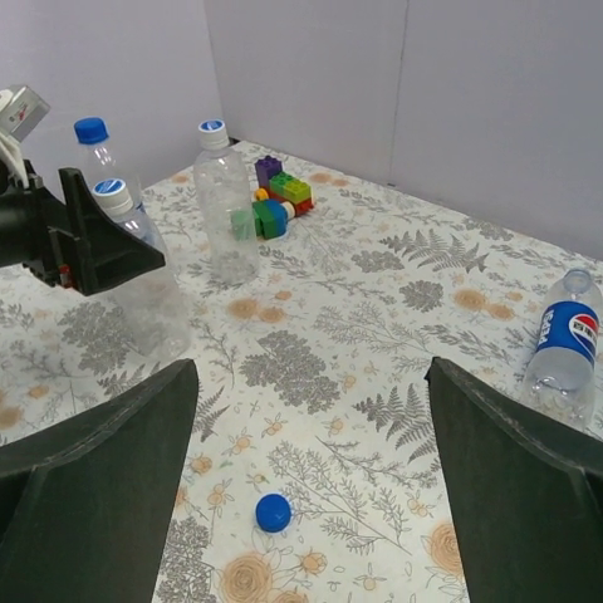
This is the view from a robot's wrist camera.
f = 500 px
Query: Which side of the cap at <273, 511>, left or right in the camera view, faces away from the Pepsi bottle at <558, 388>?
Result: left
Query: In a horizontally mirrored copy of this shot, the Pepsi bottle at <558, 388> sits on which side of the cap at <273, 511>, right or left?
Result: left
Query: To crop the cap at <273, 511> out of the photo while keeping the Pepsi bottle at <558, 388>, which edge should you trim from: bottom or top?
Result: bottom
